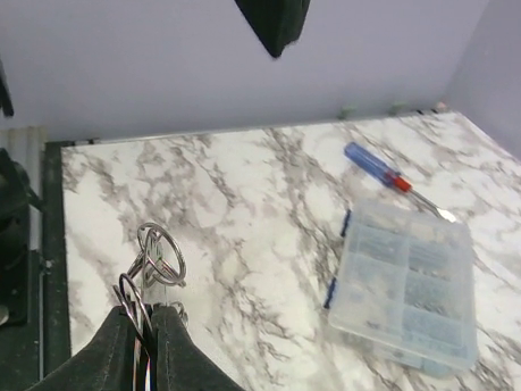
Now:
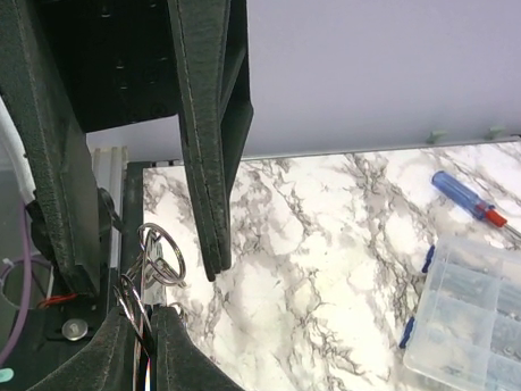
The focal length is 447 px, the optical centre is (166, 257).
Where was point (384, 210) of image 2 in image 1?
[302, 181]
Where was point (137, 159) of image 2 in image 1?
[55, 139]
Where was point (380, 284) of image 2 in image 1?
[303, 251]
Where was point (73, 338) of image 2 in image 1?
out of view
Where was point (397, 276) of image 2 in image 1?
[318, 242]
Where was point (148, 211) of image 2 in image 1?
[68, 191]
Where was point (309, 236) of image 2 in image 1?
[233, 208]
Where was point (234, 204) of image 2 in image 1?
[158, 179]
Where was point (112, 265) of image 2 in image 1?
[33, 247]
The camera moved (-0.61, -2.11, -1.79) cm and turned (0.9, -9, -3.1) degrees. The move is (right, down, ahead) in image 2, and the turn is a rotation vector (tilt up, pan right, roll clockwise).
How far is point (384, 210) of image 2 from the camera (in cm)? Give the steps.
In image 1: (302, 181)
Lens distortion: small
With the camera's turn undone = (302, 181) rotated by (-0.9, 9, 3.1) degrees = (387, 193)
Shift in y = 193 - 210 = -17 px
Pixels from centre = 193 - 257 = -64 px
Depth = (focal length * move down - pixels from centre * move ahead) / shift = (447 * (-2.11) - (-64) * (-1.79)) / (-17) = (-943.17 - 114.56) / (-17) = -1057.73 / (-17) = 62.2 cm
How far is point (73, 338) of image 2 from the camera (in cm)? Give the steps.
In image 1: out of view, so can't triangulate
Depth by eye: about 50.9 cm
